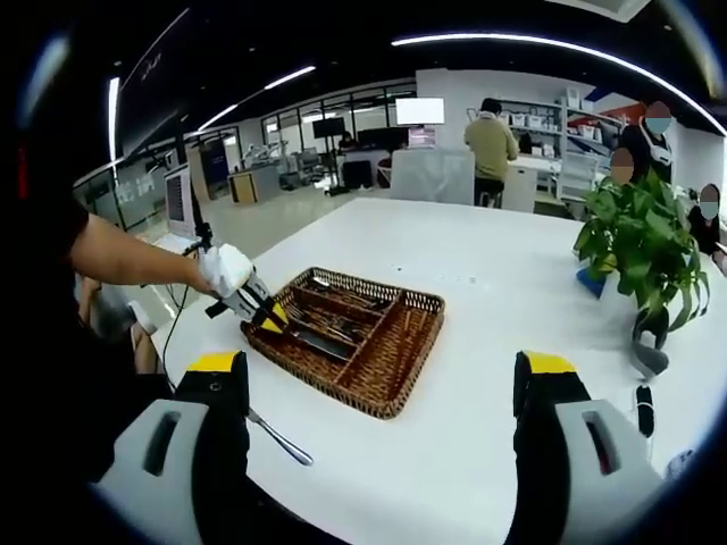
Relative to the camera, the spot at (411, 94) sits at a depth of 485.2 cm.
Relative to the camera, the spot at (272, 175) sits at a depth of 486.2 cm.
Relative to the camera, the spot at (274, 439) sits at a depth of 25.8 cm.
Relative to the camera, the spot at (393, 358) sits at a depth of 39.4 cm.
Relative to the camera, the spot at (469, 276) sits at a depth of 58.6 cm.
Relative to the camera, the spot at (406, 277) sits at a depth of 61.5 cm.
